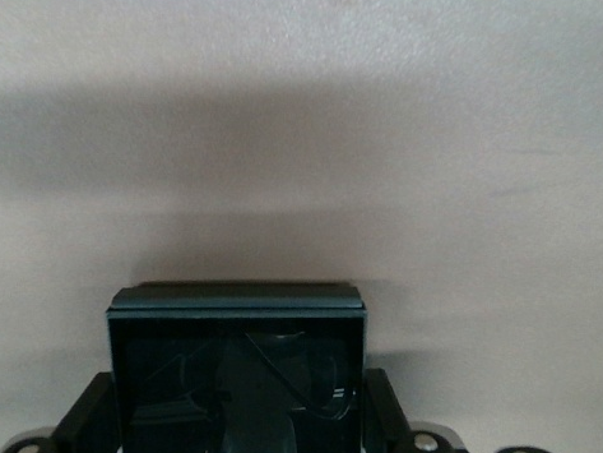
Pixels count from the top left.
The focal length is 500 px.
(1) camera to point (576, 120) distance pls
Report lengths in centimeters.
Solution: around 13.8 centimeters
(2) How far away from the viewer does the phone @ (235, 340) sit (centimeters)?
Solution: around 13.7 centimeters
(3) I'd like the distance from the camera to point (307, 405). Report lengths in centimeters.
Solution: around 14.4 centimeters
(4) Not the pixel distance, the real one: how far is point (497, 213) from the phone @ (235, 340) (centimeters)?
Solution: around 8.3 centimeters
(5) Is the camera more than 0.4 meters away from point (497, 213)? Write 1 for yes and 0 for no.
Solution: 0
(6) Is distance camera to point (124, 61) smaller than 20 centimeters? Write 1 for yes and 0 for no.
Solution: 1
